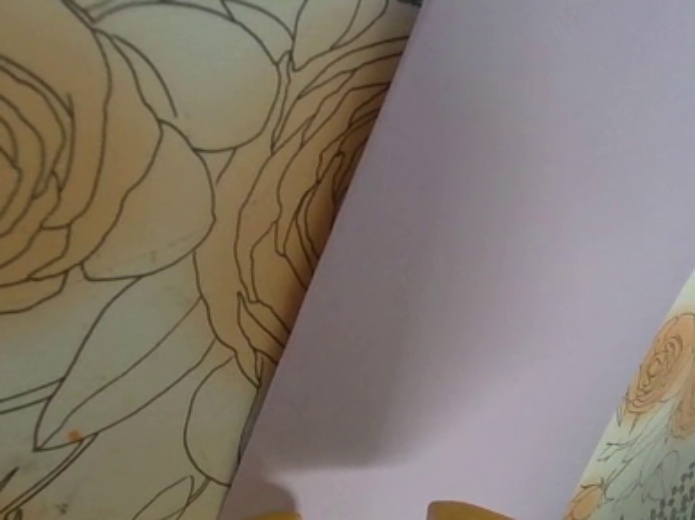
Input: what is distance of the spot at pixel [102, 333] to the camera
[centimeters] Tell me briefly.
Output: I'd say 6.2 cm.
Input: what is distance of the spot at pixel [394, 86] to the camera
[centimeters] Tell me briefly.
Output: I'd say 7.1 cm.
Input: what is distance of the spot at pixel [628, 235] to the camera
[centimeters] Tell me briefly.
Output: I'd say 11.7 cm.
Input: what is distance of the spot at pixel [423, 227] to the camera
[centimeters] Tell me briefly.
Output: I'd say 8.3 cm.
